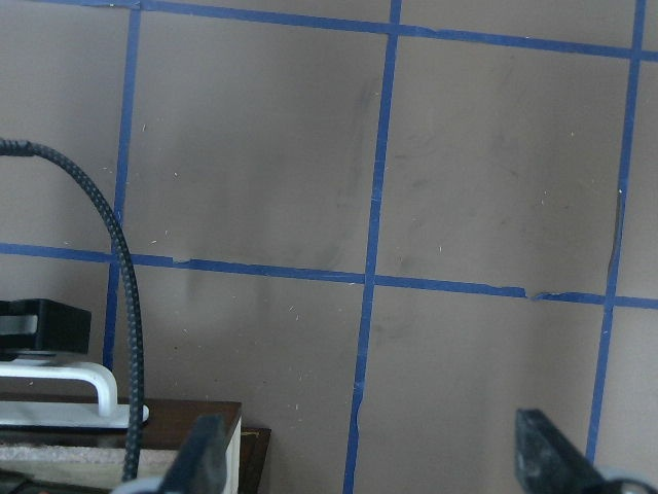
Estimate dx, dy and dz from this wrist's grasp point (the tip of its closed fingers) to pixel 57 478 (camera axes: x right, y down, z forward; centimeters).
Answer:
(-19.4, 9.5, 15.6)

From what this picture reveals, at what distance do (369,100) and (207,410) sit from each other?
1.003 ft

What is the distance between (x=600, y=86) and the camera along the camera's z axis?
0.456 m

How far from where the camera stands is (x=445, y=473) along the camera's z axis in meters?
0.473

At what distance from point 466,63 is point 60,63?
1.251 ft

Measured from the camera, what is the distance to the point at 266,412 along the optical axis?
465 millimetres

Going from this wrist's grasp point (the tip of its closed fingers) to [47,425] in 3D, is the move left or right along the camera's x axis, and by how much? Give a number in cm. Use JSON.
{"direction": "left", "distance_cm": 20.6}

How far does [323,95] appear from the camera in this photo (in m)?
0.451

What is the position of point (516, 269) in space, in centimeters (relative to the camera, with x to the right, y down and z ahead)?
(18.1, 2.0, 46.4)

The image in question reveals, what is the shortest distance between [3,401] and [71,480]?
0.080 metres

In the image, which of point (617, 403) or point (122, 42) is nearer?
point (122, 42)

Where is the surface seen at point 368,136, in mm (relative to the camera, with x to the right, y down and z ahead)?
(37, -107, 454)

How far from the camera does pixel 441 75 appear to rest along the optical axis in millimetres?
452

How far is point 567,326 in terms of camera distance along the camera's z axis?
0.468m

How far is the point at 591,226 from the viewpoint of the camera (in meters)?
0.463

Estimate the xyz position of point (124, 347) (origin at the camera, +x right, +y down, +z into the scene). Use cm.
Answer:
(-19.7, 9.5, 45.9)

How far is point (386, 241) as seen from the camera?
45.9 centimetres

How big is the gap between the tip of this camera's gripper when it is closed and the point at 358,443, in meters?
0.336

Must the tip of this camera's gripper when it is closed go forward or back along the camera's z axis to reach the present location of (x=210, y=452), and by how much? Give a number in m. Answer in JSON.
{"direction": "back", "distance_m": 0.033}

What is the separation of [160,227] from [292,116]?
0.163 meters

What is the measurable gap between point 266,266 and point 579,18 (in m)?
0.380

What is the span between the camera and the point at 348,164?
1.492 ft

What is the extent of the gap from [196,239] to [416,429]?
28.3 centimetres
